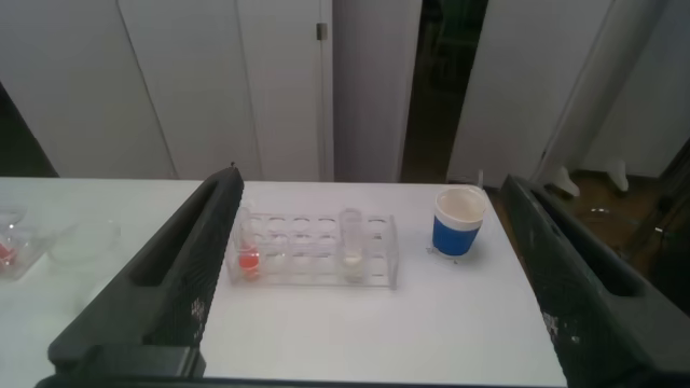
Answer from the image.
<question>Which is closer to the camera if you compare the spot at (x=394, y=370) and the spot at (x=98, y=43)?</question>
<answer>spot at (x=394, y=370)</answer>
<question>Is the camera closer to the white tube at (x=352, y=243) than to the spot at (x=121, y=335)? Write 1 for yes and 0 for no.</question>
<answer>0</answer>
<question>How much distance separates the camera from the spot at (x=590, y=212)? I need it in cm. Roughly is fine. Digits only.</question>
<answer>158</answer>
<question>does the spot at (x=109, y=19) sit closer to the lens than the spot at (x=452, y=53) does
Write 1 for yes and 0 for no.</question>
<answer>1</answer>
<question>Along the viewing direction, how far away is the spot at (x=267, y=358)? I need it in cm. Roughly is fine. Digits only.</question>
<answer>42</answer>
